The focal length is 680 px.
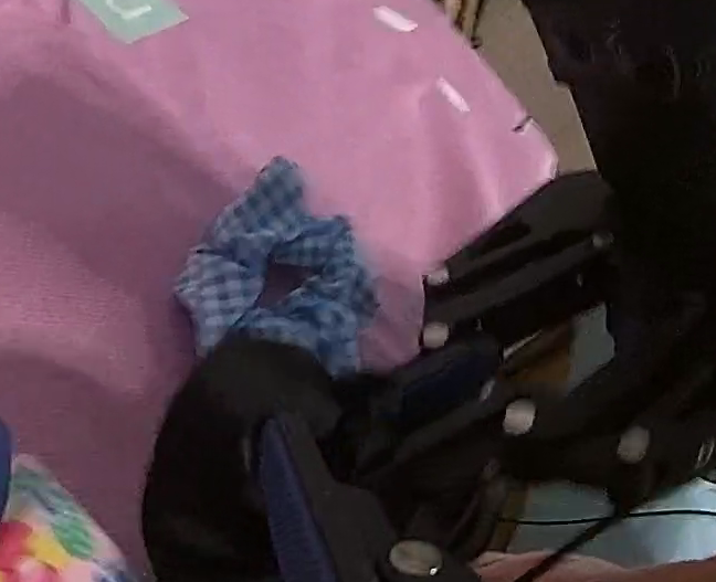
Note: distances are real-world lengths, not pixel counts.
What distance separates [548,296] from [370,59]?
23.6cm

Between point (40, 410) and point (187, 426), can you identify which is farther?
point (40, 410)

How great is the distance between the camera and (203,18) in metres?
0.305

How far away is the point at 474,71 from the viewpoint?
461mm

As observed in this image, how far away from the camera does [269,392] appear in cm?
15.1

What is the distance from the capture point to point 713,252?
0.134 m

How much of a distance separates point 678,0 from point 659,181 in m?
0.044

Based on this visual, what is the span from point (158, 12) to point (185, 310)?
155 millimetres

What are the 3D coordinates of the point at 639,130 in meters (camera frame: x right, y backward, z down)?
(0.063, -0.136, -0.032)

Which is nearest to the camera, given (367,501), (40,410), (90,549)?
(367,501)

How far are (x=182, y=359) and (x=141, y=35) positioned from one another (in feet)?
0.498

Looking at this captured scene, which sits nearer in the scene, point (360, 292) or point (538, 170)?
point (360, 292)

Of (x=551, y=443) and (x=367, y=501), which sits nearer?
(x=367, y=501)

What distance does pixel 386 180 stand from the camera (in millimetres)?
321

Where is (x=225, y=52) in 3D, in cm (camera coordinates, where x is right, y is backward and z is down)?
(-5.8, -30.2, -11.2)

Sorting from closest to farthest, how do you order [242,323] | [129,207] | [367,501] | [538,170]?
[367,501], [242,323], [129,207], [538,170]

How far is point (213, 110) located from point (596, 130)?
0.176 meters

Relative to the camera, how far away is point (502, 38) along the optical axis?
4.232 ft

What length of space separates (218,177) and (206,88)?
1.95 inches

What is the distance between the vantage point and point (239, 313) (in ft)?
0.667

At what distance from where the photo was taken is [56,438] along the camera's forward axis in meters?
0.172

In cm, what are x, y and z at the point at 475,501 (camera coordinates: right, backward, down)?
(2.8, -14.5, 4.6)

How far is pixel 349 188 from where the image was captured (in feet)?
0.986
